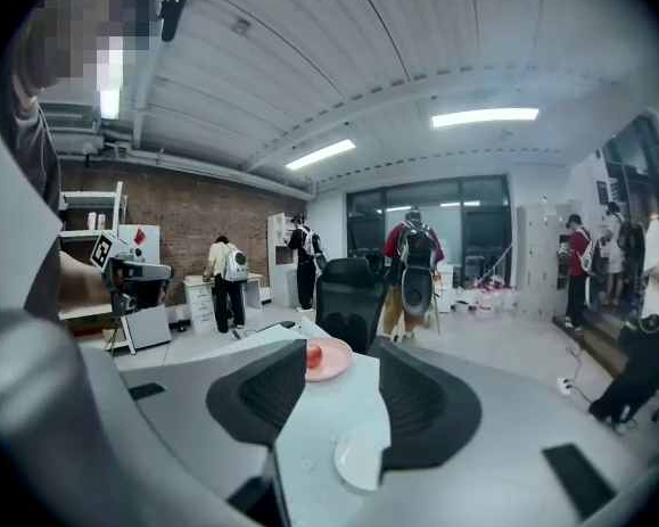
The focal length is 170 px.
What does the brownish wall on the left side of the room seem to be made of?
Brick

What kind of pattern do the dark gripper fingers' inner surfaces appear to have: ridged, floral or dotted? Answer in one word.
Ridged

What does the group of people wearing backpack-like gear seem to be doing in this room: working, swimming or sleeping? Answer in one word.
Working

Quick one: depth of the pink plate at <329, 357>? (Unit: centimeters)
About 58 centimeters.

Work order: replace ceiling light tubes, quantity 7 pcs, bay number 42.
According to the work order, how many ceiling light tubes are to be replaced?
7 pcs

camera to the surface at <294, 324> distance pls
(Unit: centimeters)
About 102 centimeters.

